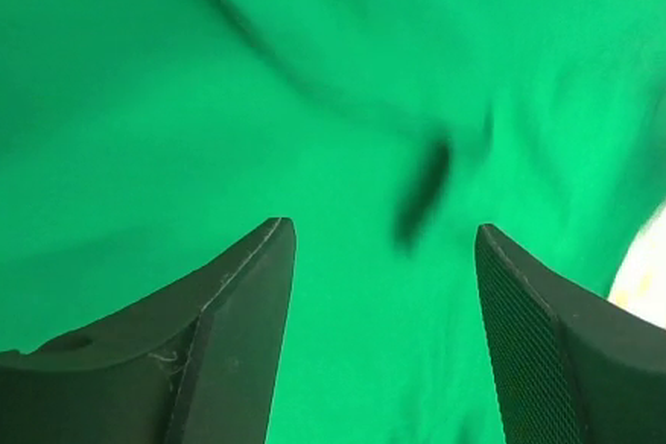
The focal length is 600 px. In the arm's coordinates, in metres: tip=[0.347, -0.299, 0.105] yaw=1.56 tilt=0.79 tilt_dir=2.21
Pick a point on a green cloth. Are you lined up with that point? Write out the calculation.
Green cloth: pixel (206, 12)
Spot straight below the gripper: (231, 133)
Gap right in the picture ≈ -0.004 m
Gap up in the picture ≈ 0.042 m
Picture right, in the arm's axes = (cos(yaw), sin(yaw)) = (cos(1.56), sin(1.56)) = (0.011, 1.000)
Picture up, in the arm's axes = (-sin(yaw), cos(yaw)) = (-1.000, 0.011)
Move = gap right × picture right + gap up × picture up = -0.004 × (0.011, 1.000) + 0.042 × (-1.000, 0.011) = (-0.042, -0.004) m
Target = tip + move = (0.347, -0.299) + (-0.042, -0.004) = (0.305, -0.303) m
Length of the move = √((-0.042)² + (-0.004)²) = 0.042 m
Lined up (within 0.02 m)? 0.042 ≥ 0.02, so no
